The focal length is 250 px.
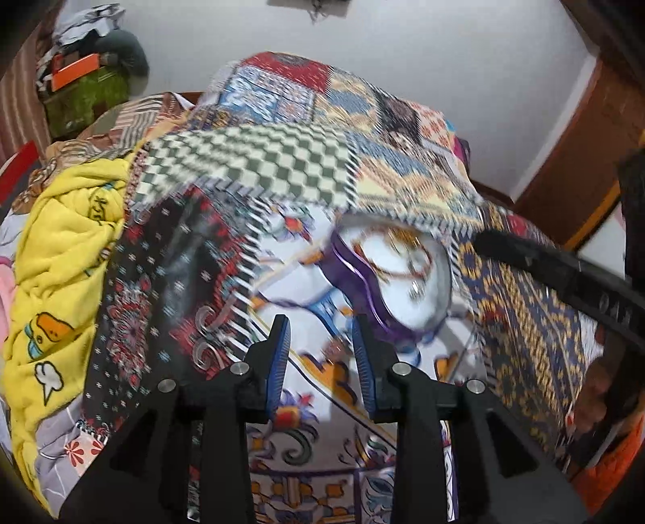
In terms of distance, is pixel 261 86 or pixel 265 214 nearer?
pixel 265 214

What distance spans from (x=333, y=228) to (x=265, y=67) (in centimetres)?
57.1

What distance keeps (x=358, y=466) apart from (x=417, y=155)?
24.85 inches

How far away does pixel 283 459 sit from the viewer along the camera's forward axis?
97mm

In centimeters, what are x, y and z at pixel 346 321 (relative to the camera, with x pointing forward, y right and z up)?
(15.9, 1.5, -4.0)

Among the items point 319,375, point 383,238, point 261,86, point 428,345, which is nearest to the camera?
point 319,375

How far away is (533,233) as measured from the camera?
0.29 metres

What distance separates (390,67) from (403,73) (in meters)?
0.09

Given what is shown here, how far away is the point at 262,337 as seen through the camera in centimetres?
13.9

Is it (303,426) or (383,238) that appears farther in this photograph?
(383,238)

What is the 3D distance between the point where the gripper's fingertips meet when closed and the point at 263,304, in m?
0.04

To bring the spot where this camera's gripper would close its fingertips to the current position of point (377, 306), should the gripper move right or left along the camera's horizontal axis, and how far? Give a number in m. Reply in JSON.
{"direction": "right", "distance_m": 0.031}

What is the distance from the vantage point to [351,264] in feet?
0.51

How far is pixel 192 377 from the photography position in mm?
129

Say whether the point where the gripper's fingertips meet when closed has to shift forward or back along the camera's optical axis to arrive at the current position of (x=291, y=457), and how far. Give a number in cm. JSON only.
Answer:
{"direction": "back", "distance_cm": 3.2}

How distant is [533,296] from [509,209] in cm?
217.0

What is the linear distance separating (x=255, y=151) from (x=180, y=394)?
0.708 ft

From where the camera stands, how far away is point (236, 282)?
15.7 cm

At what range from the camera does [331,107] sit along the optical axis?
518mm

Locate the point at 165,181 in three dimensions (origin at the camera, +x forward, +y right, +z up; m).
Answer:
(0.215, -0.169, 0.084)

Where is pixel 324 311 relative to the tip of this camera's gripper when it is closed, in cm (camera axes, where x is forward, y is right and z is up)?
(2.8, 0.1, 0.1)

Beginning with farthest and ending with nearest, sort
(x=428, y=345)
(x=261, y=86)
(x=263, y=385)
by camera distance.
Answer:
(x=261, y=86) > (x=428, y=345) > (x=263, y=385)

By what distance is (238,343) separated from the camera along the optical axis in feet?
0.45

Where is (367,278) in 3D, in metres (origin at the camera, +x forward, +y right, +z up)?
(0.148, 0.027, -0.011)

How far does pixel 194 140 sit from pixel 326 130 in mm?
169

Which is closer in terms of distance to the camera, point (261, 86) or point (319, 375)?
point (319, 375)

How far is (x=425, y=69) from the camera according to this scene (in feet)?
3.42
